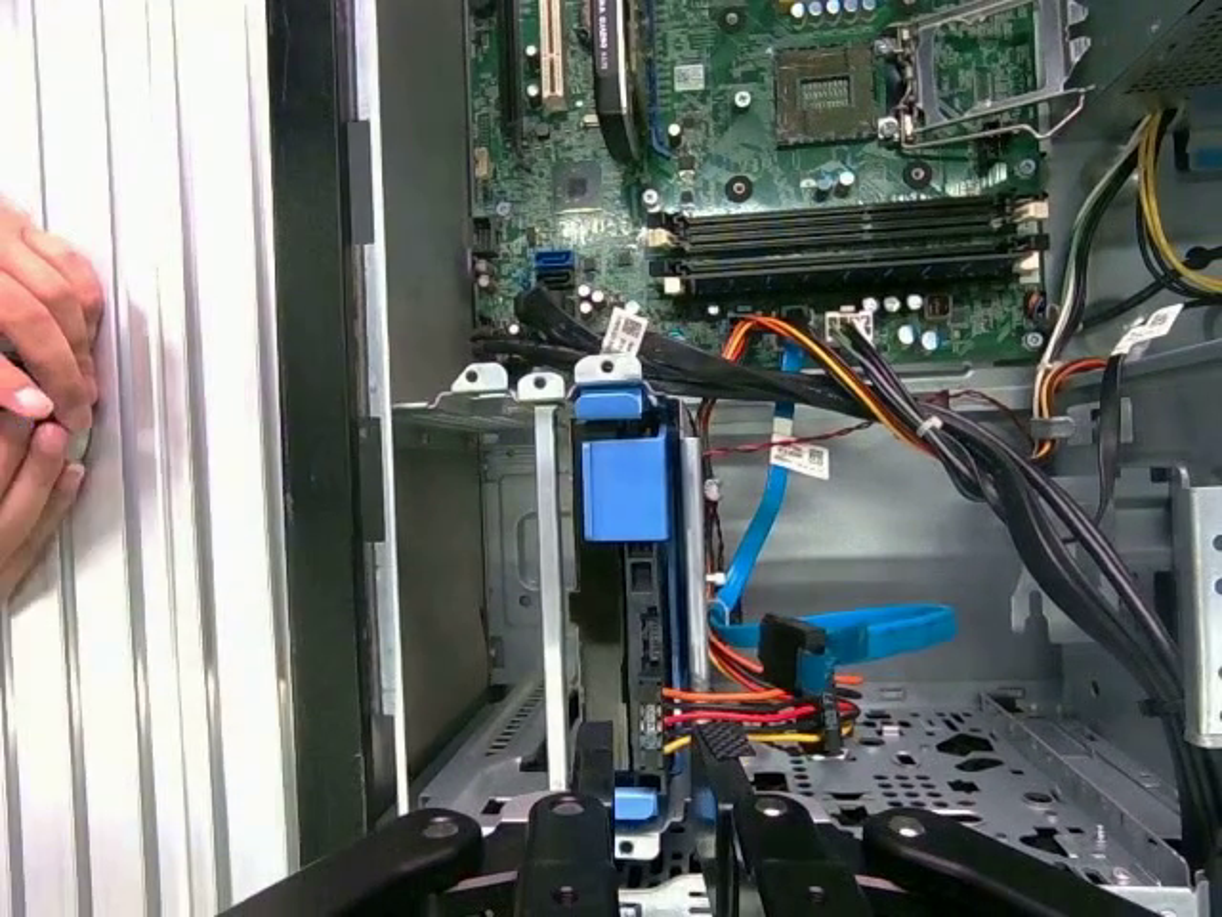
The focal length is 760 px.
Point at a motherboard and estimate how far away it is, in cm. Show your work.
Location: (694, 163)
Endpoints: (474, 182), (1043, 182)
Apparent span = 1043 - 474 = 569 px
Physical span ~ 24.5 cm
Depth = focal length * physical span / apparent span = 760 * 24.5 / 569 = 32.7 cm
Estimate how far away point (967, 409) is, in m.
0.32
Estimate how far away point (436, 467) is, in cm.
29.2
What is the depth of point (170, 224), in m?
0.39
